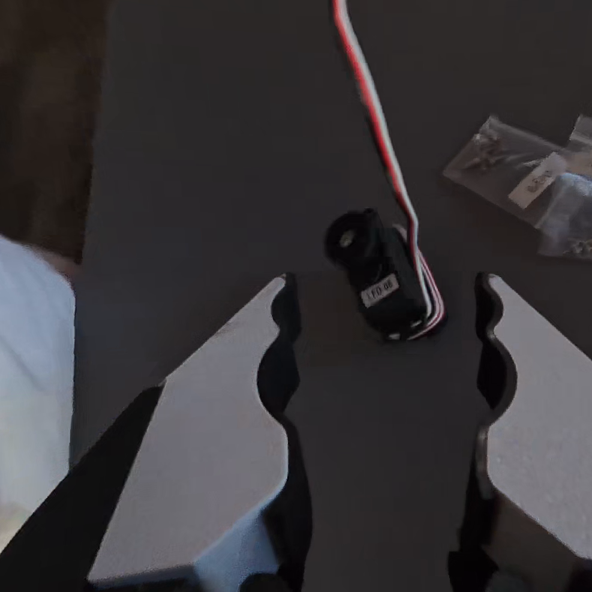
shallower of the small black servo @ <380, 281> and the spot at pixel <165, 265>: The small black servo @ <380, 281>
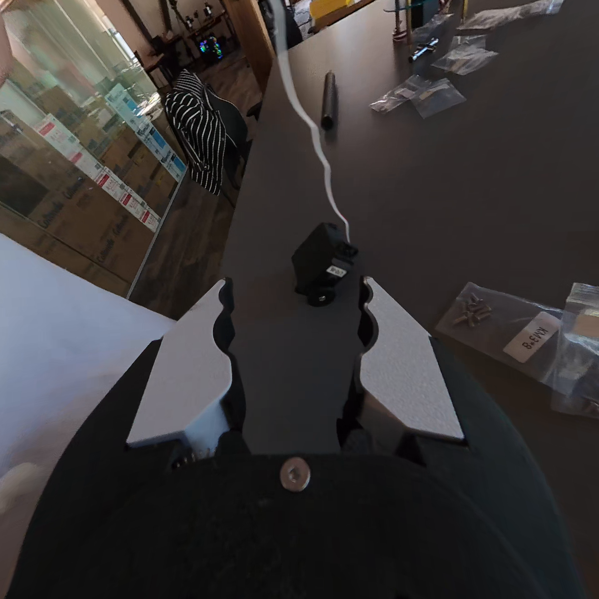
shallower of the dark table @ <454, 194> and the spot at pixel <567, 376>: The spot at pixel <567, 376>
